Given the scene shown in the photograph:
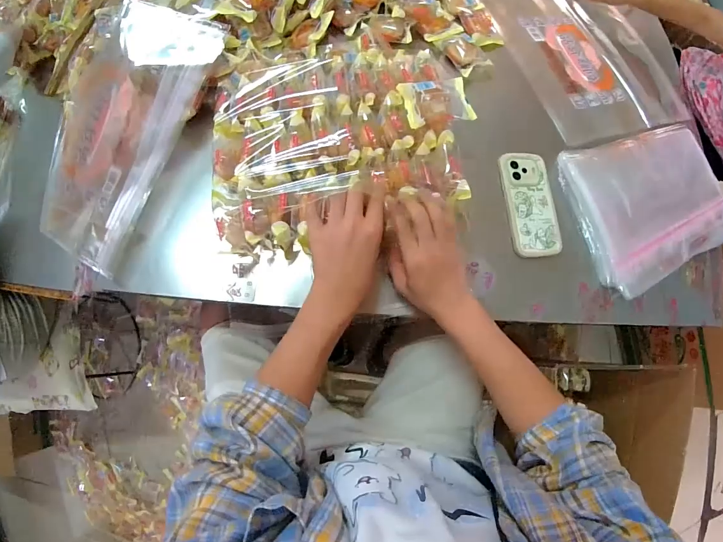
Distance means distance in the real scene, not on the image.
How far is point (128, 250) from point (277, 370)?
1.082 feet

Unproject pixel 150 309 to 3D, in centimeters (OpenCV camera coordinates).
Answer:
(-68.8, 11.5, 113.4)

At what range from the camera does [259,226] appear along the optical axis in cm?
48.6

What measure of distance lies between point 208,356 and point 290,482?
332mm

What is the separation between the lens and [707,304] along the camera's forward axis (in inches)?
21.92

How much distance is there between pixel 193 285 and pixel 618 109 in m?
0.82

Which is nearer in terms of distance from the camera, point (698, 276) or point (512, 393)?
point (512, 393)

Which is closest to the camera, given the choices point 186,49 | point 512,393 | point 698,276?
point 512,393

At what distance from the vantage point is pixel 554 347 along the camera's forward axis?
1.14 meters

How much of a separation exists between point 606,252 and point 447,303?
11.86 inches

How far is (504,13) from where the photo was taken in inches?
26.01

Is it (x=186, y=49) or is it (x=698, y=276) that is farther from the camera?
(x=698, y=276)

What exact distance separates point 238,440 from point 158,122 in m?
0.45

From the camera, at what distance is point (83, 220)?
1.594ft

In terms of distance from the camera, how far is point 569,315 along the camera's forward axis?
0.53 m

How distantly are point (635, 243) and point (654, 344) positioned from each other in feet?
2.29

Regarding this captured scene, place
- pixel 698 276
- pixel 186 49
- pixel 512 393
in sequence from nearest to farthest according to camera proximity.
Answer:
pixel 512 393 → pixel 186 49 → pixel 698 276

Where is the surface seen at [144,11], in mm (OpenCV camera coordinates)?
(-375, -423, 466)

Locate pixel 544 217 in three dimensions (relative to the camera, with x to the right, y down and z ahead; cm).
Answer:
(28.2, -8.6, 55.8)

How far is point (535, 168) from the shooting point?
569 mm

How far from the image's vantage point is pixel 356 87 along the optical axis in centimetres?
52.2

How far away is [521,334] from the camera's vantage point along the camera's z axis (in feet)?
3.57
